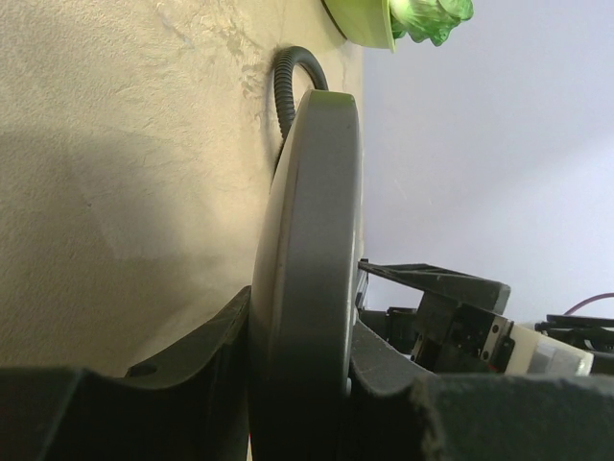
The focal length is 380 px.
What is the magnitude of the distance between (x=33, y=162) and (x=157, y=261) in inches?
2.58

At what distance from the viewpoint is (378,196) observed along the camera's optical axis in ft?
3.25

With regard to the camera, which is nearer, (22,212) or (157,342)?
(22,212)

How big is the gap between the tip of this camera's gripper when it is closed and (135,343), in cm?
6.5

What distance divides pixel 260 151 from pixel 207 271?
10.8 centimetres

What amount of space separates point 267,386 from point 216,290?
6.22 inches

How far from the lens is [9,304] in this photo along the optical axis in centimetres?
9.9

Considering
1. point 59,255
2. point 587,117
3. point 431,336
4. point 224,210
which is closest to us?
point 59,255

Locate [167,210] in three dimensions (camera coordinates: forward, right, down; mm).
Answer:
(166, -65, -10)

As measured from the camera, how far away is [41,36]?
0.11 meters

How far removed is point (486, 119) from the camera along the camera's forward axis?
89.1cm

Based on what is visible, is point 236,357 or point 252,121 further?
point 252,121

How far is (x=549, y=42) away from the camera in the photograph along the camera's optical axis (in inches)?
32.57

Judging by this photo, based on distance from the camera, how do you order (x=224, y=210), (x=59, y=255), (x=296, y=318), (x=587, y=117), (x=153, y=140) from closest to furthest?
(x=296, y=318) < (x=59, y=255) < (x=153, y=140) < (x=224, y=210) < (x=587, y=117)

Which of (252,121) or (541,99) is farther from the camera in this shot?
(541,99)

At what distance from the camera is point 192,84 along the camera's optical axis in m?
0.18

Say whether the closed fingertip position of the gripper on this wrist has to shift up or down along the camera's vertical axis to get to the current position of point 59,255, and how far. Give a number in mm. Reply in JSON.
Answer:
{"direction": "up", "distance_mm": 18}

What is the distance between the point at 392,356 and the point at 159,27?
0.16m

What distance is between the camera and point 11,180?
9.9 centimetres

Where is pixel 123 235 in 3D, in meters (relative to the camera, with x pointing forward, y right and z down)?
(0.140, -0.072, 0.001)

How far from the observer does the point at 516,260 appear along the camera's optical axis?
0.94 meters

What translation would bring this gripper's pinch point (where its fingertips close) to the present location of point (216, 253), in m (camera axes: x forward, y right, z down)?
(0.063, -0.047, -0.013)

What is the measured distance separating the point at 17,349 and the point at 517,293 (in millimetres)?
1057

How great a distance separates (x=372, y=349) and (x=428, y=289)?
0.702 feet

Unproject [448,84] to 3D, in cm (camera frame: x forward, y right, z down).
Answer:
(89.5, 32.6, -35.8)

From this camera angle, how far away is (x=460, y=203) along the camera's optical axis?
3.108ft

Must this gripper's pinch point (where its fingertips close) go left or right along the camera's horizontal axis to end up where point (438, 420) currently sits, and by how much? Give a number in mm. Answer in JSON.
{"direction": "right", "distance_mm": 19}
